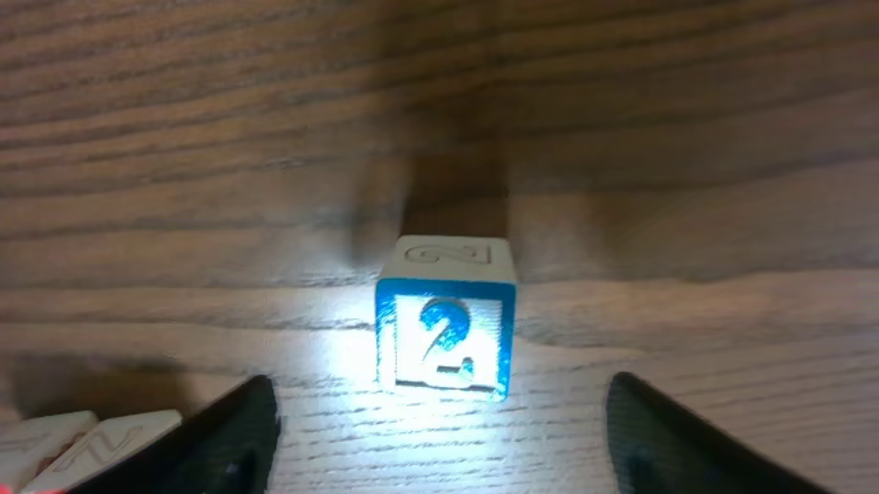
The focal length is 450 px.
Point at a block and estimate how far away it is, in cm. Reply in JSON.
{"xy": [447, 280], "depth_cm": 9.2}
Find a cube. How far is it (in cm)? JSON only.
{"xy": [124, 434], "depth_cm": 13.7}
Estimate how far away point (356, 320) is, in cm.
13.1
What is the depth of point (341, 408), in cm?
14.1
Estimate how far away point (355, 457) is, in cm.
14.7
